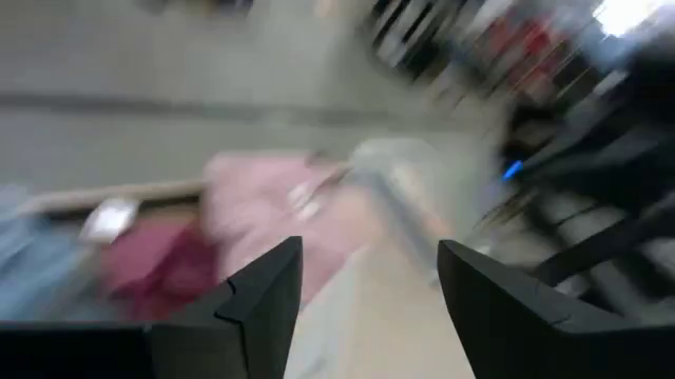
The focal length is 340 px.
Operator: How far forward of the tool tip is the pink cloth at <258, 200>, along the tool axis? A rough figure will do.
Robot: 36 centimeters
Operator: How far forward of the tool tip is the maroon cloth at <158, 258>, along the tool axis? A rough figure will do.
Robot: 21 centimeters
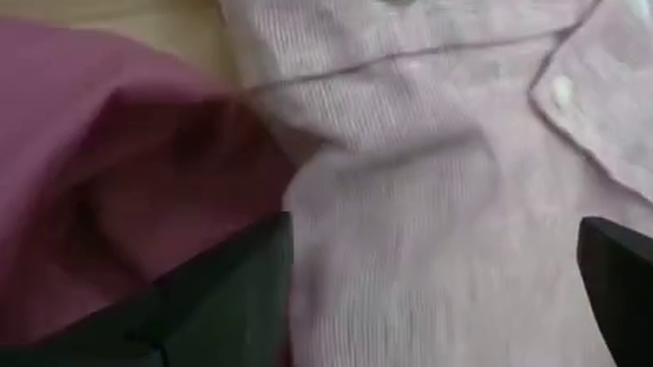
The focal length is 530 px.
Operator: How far forward of the tool tip is the pink shirt at <519, 172>, along the tool axis? A rough figure will do.
Robot: 3 centimeters
